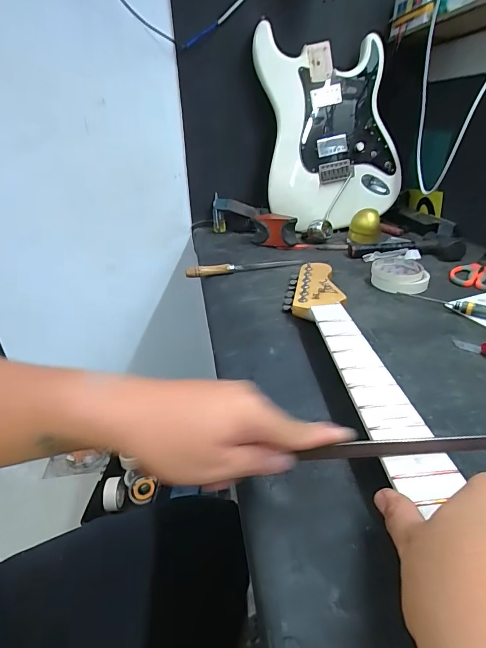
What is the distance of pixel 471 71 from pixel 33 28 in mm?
972

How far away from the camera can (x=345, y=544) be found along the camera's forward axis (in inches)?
10.13

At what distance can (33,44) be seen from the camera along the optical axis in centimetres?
82.1

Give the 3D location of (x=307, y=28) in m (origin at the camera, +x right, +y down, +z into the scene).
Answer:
(0.140, -0.641, 0.784)

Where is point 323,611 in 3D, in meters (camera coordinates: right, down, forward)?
(0.049, 0.177, 0.222)

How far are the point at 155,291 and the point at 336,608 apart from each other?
105.2 cm

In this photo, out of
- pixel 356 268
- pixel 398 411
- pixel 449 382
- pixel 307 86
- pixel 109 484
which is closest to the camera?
pixel 398 411

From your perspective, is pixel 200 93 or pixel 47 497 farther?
pixel 47 497

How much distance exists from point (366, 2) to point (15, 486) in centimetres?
162.5

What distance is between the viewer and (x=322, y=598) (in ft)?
0.750

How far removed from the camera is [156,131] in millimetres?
931

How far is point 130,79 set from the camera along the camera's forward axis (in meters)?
0.803

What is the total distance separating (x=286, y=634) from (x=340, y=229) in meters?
0.845

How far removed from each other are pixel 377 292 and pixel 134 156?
0.742 meters

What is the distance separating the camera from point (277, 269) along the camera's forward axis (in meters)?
0.712

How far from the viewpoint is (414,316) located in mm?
529

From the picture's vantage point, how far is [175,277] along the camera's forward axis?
42.49 inches

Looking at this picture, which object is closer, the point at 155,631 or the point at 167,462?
the point at 167,462

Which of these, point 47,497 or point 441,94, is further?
point 47,497

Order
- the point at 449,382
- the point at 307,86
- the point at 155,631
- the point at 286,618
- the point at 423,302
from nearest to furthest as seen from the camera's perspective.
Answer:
the point at 286,618 < the point at 449,382 < the point at 155,631 < the point at 423,302 < the point at 307,86

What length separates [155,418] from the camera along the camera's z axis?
0.779 ft

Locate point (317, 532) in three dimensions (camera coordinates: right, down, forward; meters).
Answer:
(0.055, 0.154, 0.267)

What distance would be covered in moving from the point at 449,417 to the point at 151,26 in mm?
902
